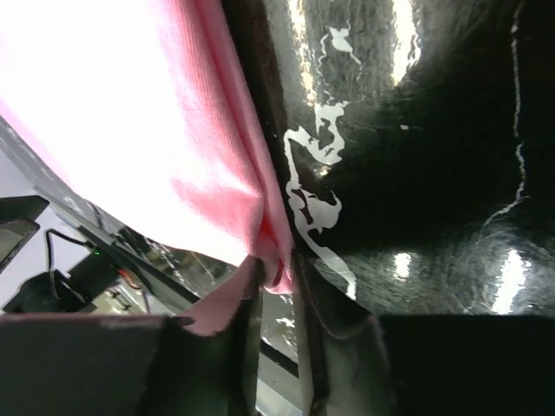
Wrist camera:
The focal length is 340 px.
Straight-line distance, the surface at (69, 89) to the surface at (30, 384): 6.2 inches.
Straight-line distance, the surface at (75, 131) to the surface at (308, 202): 5.6 inches.
Straight-line distance, the surface at (380, 129) to the surface at (353, 128): 0.3 inches.
The camera is separated from the surface at (69, 89) by 6.0 inches.
The photo places the surface at (81, 132) at a depth of 7.0 inches.
Seen from the camera, the surface at (30, 384) lies at a depth of 1.2 inches.
